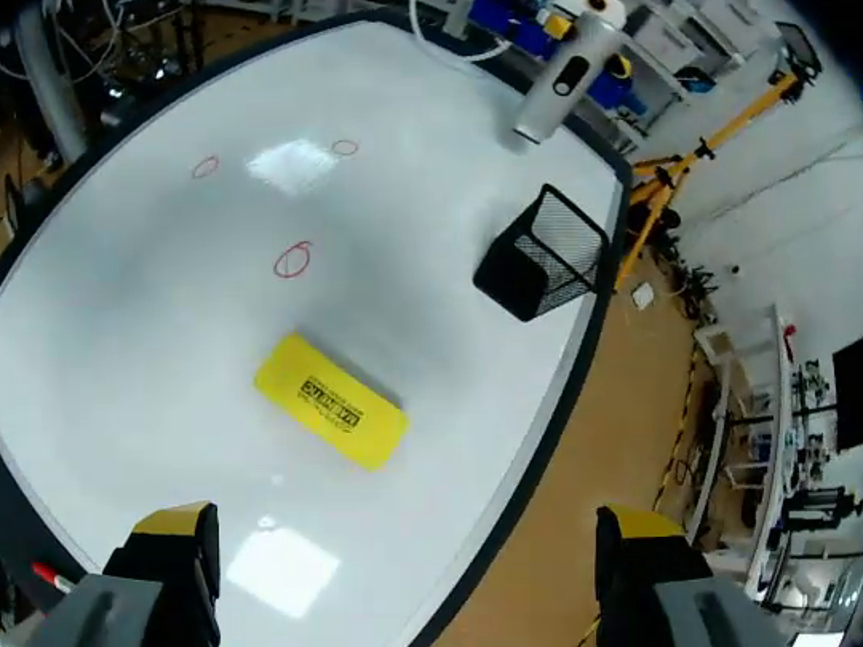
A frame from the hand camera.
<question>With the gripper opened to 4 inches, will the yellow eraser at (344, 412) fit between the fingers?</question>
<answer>Yep</answer>
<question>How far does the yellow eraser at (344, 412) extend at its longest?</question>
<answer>4 inches or so.</answer>
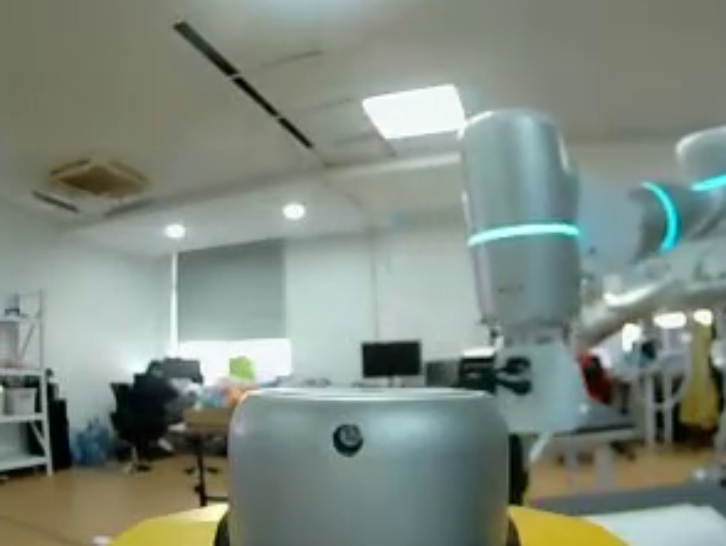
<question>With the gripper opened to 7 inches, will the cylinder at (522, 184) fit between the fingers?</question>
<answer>Yep</answer>
